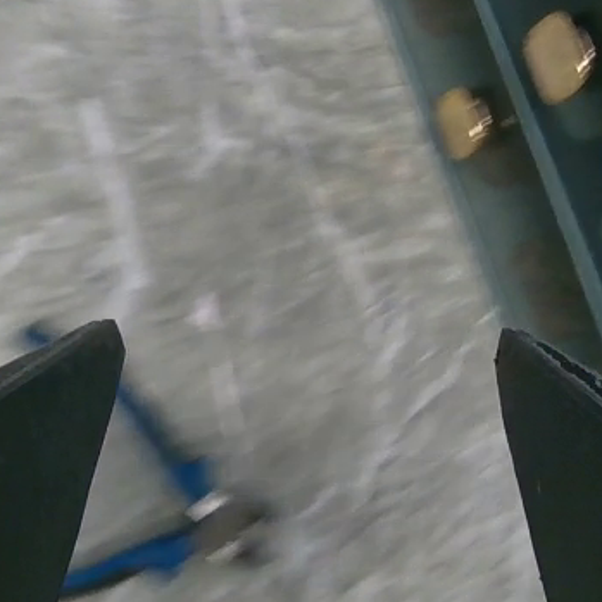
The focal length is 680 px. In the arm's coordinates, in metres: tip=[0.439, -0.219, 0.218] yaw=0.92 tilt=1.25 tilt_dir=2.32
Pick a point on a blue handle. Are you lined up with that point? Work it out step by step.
Blue handle: at (188, 473)
Going straight down, the gripper lands at: (138, 417)
Gap right in the image ≈ 0.022 m
Gap up in the image ≈ -0.026 m
Image right, in the arm's axes = (cos(yaw), sin(yaw)) = (cos(0.92), sin(0.92)) = (0.606, 0.796)
Image up, in the arm's axes = (-sin(yaw), cos(yaw)) = (-0.796, 0.606)
Move = gap right × image right + gap up × image up = 0.022 × (0.606, 0.796) + (-0.026) × (-0.796, 0.606) = (0.034, 0.002) m
Goal = tip + move = (0.439, -0.219) + (0.034, 0.002) = (0.473, -0.217) m
Length of the move = √(0.034² + 0.002²) = 0.034 m
Lined up (within 0.02 m)? 0.034 ≥ 0.02, so no
